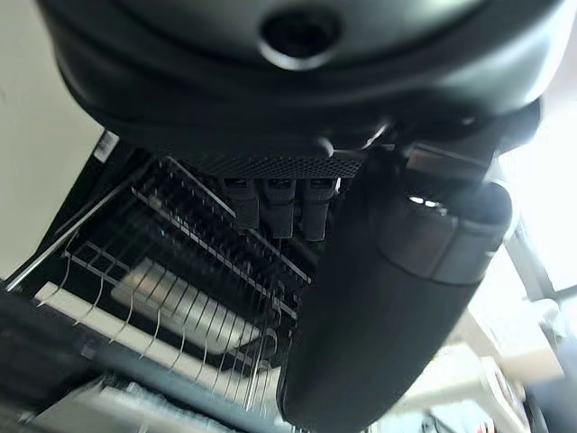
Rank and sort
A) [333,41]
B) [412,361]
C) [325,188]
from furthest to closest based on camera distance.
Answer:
[325,188] → [412,361] → [333,41]

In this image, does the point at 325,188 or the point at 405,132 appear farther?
the point at 325,188

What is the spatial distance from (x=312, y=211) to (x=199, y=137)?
94 millimetres

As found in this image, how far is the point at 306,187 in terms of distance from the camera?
0.458ft

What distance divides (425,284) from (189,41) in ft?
0.217

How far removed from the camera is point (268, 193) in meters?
0.133

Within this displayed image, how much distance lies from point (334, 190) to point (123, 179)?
1.259ft

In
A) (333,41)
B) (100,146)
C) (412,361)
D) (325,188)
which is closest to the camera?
(333,41)

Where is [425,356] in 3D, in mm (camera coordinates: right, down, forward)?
(30, 31, 67)

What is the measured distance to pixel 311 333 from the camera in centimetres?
7.9

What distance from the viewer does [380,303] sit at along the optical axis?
6.6cm

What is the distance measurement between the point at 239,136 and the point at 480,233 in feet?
0.176

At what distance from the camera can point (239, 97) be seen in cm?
5.3

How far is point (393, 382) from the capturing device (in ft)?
0.235

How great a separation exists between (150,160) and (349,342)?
1.473 ft

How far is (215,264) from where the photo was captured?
50.4cm

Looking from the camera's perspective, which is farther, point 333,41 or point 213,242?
point 213,242

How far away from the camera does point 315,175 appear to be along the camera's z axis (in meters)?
0.090

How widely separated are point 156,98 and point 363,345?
74mm

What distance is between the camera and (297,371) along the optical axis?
0.082 metres

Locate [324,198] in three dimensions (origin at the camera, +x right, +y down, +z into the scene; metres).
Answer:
(0.011, -0.016, 0.139)

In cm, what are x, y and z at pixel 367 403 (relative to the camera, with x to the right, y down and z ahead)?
(1.8, 4.8, 7.6)

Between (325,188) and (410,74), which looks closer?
(410,74)
